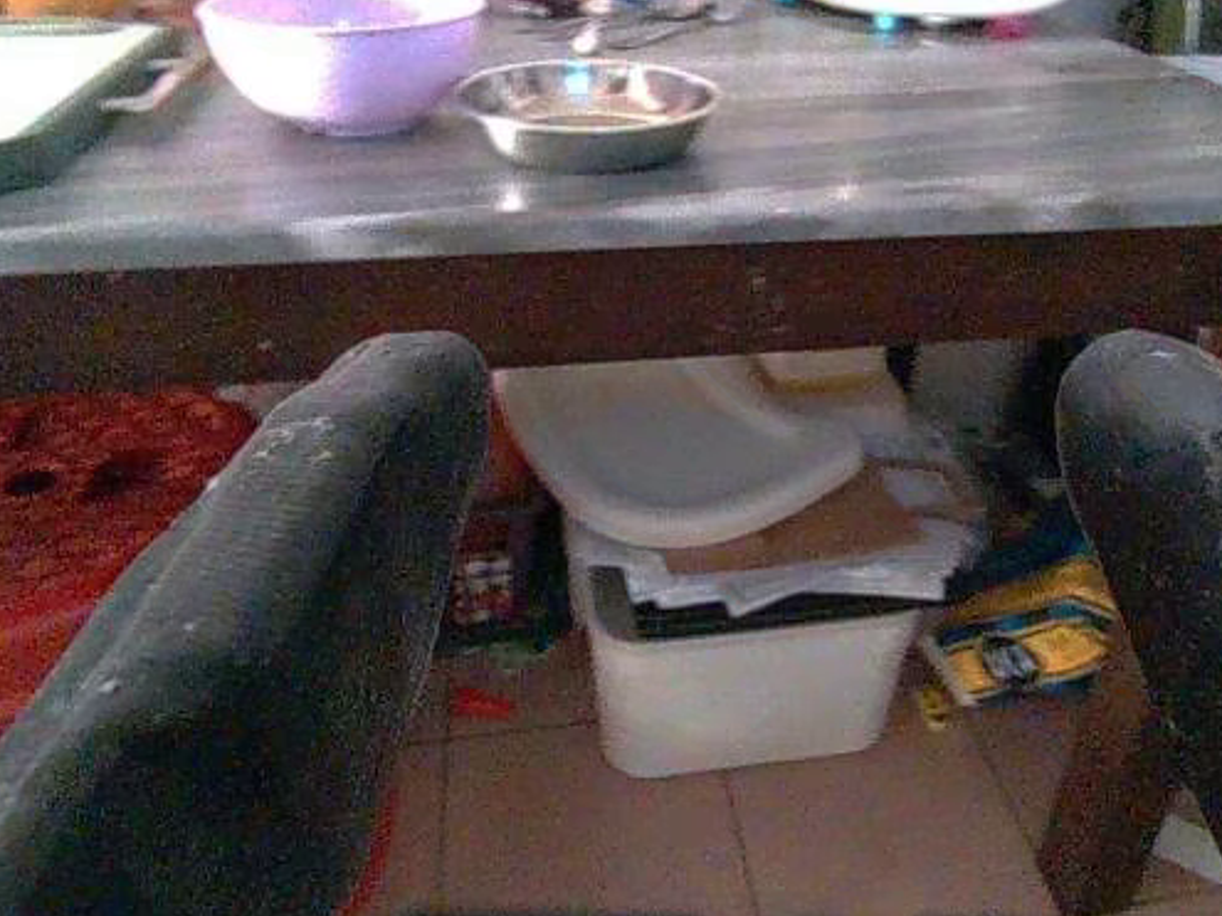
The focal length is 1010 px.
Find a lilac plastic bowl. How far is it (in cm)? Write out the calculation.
Pixel: (336, 55)
Edges: (216, 58), (472, 58)
Size in pixels = 472 − 216 = 256 px
True size ≈ 11.9 cm
Distance = focal length × true size / size in pixels = 1010 × 11.9 / 256 = 46.9 cm
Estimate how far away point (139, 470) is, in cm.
68.2
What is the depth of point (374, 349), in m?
0.093
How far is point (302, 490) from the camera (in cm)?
6.6
